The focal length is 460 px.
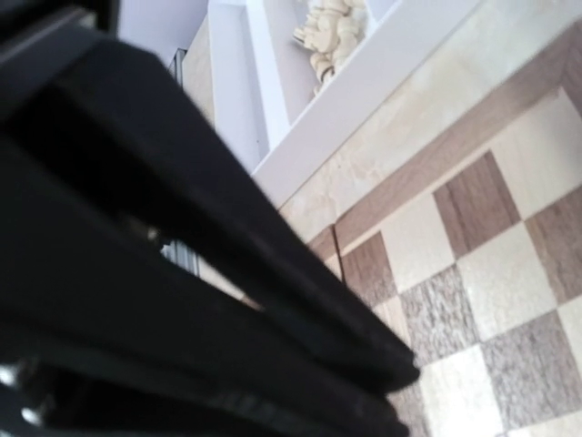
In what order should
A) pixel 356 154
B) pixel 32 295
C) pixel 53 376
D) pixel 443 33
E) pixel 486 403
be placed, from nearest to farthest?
pixel 32 295 < pixel 53 376 < pixel 486 403 < pixel 443 33 < pixel 356 154

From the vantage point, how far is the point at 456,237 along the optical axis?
0.165 metres

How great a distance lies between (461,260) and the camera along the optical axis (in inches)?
6.33

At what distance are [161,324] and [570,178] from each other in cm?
13.1

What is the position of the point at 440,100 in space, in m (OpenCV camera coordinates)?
(0.075, -0.057, 0.215)

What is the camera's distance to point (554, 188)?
5.30 inches

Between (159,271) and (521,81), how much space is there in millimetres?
147

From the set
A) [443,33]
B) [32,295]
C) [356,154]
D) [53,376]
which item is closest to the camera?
[32,295]

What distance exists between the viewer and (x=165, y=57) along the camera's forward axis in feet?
2.219

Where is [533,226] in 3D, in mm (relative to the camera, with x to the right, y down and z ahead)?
(79, 2, 139)

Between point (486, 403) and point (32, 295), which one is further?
point (486, 403)

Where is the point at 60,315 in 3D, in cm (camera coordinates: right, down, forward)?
(-2.5, 1.1, 4.7)

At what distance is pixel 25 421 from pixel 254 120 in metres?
0.326

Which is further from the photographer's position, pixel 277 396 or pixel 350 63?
pixel 350 63

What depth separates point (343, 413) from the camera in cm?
6.6

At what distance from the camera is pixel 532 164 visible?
5.62 inches

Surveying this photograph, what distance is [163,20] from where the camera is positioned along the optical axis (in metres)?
0.618

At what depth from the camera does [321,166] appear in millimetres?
292

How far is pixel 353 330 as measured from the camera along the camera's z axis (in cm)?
7.8

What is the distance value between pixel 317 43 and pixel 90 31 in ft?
0.795

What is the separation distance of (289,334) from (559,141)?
0.366ft

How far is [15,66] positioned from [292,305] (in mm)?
59
